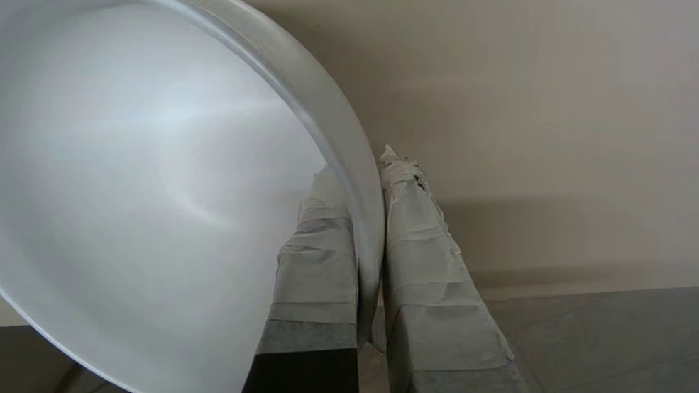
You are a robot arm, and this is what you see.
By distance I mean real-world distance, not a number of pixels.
* **Euclidean the spot at pixel 614,384–the spot at pixel 653,356:** 0.163m
* **the spot at pixel 71,247 distance to camera:** 0.194m
* **the spot at pixel 164,354 depth estimate:** 0.195m
* **far object the spot at pixel 170,291 vs the spot at pixel 614,384:** the spot at pixel 614,384
